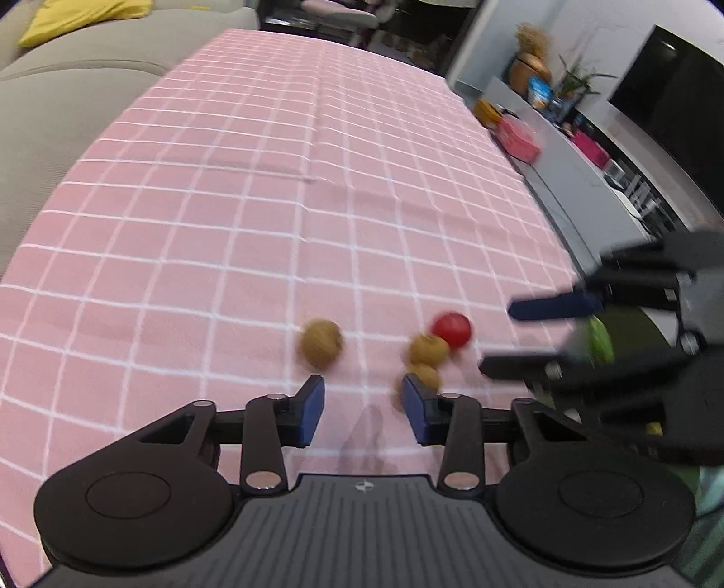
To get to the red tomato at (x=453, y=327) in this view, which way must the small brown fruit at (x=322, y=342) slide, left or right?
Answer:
right
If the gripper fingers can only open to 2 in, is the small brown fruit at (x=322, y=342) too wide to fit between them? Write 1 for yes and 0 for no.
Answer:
0
